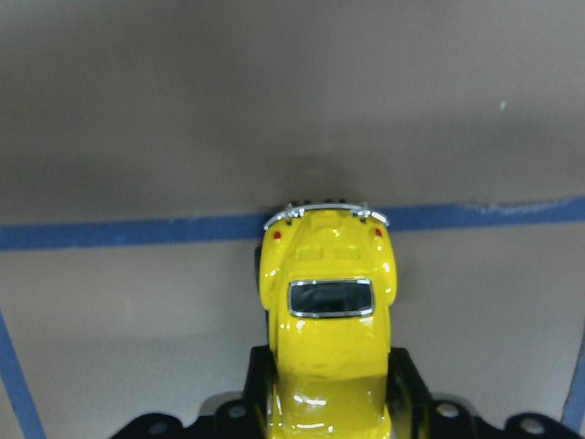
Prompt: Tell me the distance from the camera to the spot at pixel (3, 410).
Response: 19 cm

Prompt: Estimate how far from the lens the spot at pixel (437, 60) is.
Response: 13 cm

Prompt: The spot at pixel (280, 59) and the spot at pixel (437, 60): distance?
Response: 5 cm

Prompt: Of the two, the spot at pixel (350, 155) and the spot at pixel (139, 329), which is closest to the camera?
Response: the spot at pixel (350, 155)

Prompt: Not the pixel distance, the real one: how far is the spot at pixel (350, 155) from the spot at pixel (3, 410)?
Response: 19 cm

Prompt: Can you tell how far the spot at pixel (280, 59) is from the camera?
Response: 13 cm

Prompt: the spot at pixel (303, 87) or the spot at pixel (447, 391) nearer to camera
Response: the spot at pixel (303, 87)

